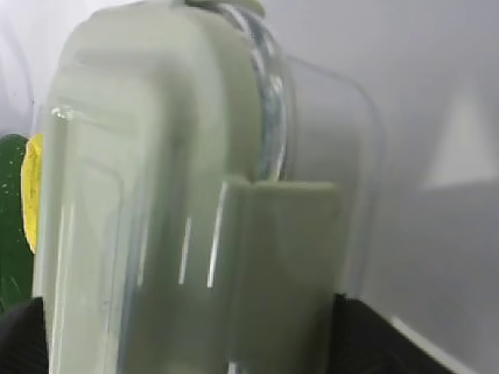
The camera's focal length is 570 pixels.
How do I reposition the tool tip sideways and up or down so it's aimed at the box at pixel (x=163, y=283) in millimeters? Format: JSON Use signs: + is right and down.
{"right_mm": -4, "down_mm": -16}

